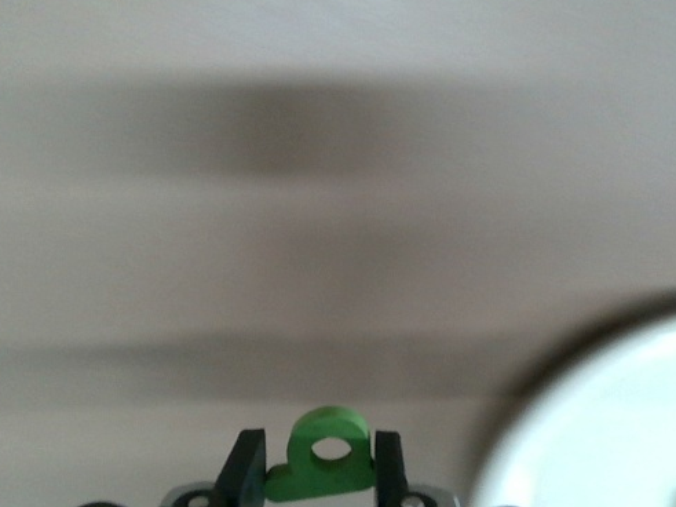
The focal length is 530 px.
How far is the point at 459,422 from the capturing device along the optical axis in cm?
22.2

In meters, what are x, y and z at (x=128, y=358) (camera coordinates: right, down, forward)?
(-0.083, 0.042, 0.212)

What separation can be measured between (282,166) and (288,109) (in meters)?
0.019

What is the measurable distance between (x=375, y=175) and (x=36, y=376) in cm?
15.6

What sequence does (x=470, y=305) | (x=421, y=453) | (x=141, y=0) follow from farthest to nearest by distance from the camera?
(x=421, y=453) > (x=470, y=305) > (x=141, y=0)

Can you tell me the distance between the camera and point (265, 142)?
186mm

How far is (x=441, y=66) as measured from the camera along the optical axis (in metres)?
0.178

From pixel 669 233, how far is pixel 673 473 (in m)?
0.114

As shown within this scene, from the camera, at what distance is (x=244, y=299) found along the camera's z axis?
0.204 m

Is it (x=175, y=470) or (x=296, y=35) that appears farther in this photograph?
(x=175, y=470)

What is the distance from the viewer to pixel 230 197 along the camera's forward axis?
192mm

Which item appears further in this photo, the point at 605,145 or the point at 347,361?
the point at 347,361

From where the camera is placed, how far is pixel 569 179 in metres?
0.190

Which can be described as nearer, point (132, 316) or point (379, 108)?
point (379, 108)

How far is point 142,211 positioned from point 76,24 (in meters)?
0.063

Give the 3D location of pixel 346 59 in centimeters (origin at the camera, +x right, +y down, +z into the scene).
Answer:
(0.3, -6.4, 17.7)

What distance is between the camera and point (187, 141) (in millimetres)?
185

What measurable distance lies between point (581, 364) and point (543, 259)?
5.1 cm

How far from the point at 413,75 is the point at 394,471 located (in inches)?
4.90

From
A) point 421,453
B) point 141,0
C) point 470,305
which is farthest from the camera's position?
point 421,453

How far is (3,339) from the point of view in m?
0.209

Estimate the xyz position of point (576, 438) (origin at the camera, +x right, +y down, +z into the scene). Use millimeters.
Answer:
(102, 79, 221)

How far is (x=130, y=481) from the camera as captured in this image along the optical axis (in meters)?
0.232
